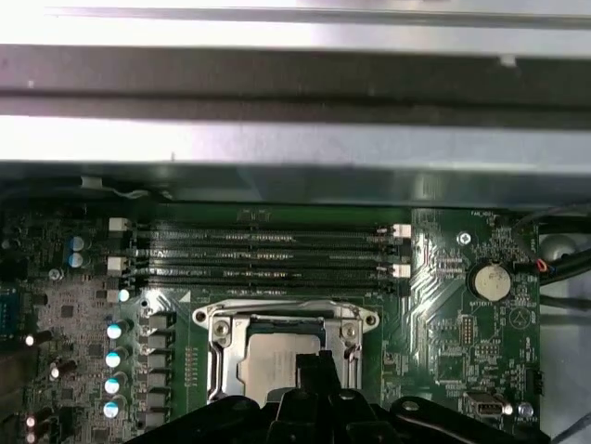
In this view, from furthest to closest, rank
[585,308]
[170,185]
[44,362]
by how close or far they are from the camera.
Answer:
[585,308], [44,362], [170,185]

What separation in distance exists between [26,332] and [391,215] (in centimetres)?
21.3

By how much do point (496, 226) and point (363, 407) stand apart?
0.15 metres

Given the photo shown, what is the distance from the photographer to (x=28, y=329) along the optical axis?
0.660 feet

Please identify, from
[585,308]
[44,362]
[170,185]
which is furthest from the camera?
[585,308]

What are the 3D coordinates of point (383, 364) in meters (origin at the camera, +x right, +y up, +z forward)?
(0.049, -0.079, 0.203)

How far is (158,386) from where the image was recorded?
0.20 metres

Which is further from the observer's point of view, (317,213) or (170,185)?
(317,213)

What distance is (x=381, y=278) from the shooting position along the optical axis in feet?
0.66

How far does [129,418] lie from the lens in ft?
0.65

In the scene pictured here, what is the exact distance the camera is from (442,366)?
0.20 metres

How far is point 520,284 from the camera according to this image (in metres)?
0.21

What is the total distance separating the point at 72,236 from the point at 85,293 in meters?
0.03

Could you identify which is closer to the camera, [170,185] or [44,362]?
[170,185]

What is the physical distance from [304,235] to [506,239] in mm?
114

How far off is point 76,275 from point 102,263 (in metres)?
0.02

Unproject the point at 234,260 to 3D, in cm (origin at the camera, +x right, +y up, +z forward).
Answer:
(-3.4, -2.1, 20.3)

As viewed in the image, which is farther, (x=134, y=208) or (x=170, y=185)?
(x=134, y=208)

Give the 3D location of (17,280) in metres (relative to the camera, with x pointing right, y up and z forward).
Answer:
(-0.154, -0.033, 0.200)

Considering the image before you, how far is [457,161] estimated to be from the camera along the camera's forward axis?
5.7 centimetres

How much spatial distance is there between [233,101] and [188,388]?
0.614 ft

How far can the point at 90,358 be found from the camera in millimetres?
200

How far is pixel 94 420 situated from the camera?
19.9 centimetres
